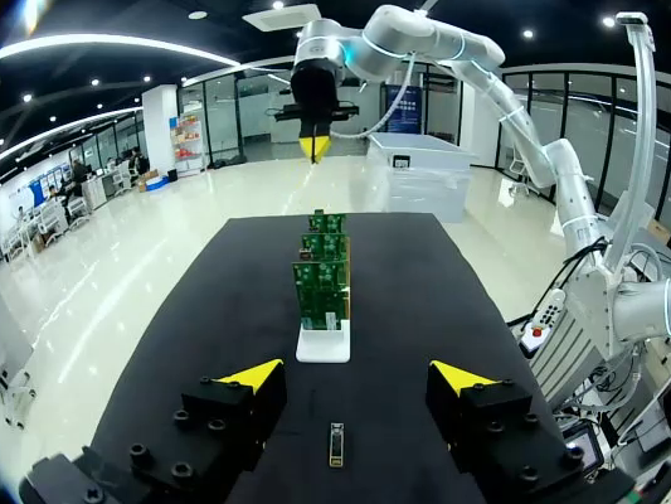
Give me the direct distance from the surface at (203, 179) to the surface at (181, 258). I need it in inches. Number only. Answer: 126
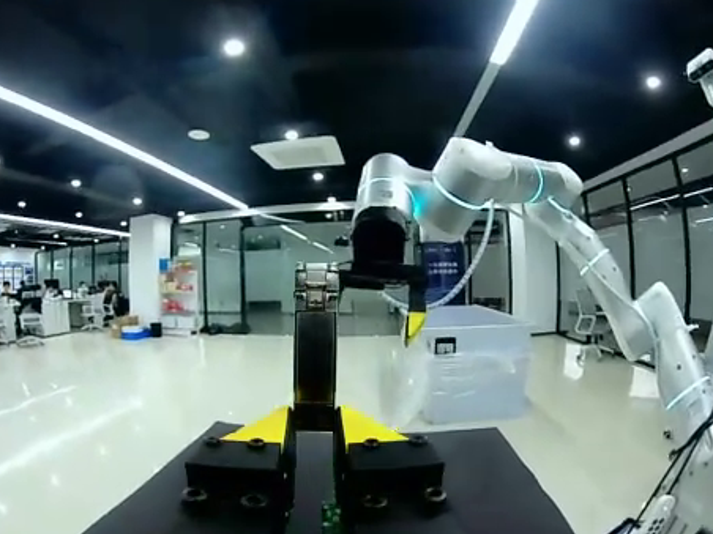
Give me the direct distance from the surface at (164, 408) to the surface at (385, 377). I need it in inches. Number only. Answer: 88
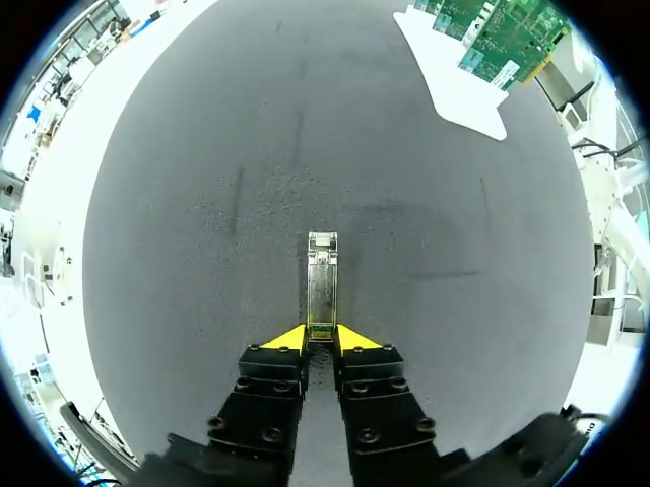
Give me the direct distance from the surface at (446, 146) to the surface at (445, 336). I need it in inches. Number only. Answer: 5
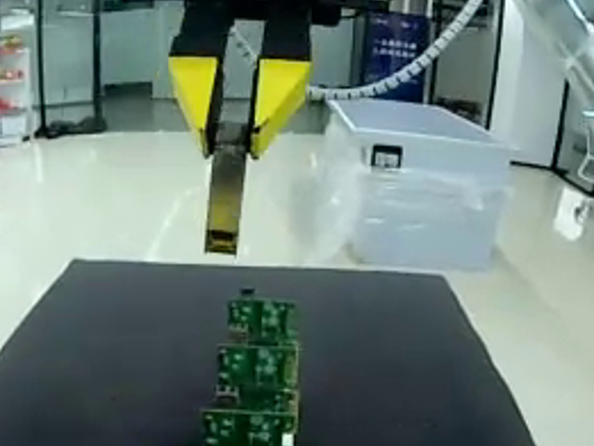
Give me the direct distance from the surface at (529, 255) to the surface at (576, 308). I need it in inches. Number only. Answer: 27
